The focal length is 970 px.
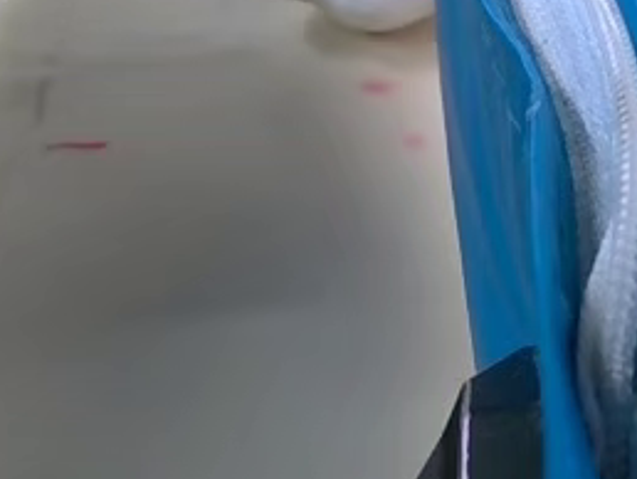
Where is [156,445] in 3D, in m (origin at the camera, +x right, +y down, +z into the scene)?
(-0.029, 0.037, 0.181)

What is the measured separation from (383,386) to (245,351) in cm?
3.0

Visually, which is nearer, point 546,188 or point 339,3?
point 546,188

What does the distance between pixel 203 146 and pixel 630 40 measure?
17.8 cm

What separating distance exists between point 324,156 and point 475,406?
17.4 centimetres

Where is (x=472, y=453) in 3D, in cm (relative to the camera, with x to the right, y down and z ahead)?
(1.2, 1.6, 7.3)

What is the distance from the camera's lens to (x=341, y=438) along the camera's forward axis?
175 mm

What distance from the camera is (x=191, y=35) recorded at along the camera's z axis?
0.31 metres

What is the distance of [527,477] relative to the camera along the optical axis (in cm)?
6.9

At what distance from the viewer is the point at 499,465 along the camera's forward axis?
0.231 feet

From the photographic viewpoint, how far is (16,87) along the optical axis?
29.6 cm

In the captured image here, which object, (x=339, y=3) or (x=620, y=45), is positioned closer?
(x=620, y=45)

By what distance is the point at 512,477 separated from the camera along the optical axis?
69 millimetres

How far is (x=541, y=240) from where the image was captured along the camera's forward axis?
8.3cm

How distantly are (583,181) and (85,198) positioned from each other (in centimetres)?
18.1

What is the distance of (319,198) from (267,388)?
6.2 cm

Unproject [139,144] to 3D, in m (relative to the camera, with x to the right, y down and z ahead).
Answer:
(-0.045, -0.024, 0.265)

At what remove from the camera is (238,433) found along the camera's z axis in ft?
0.59

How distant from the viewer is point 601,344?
72 mm

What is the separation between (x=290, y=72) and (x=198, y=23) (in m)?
0.05
